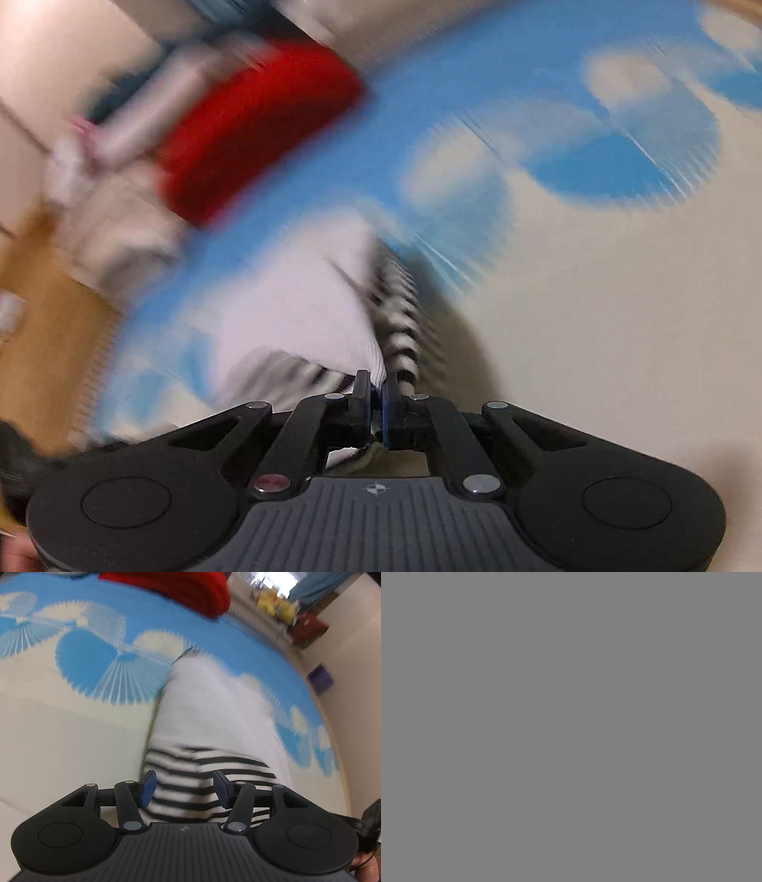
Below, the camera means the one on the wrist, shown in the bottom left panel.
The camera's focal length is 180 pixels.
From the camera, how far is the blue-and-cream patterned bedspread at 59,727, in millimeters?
202 millimeters from the camera.
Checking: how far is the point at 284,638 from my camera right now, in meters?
Approximately 1.168 meters.
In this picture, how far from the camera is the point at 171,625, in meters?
Looks like 0.480 meters.
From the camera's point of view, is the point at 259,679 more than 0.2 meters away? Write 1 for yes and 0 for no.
1
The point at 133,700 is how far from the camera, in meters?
Approximately 0.286 meters.
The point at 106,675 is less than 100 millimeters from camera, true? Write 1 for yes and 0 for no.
0
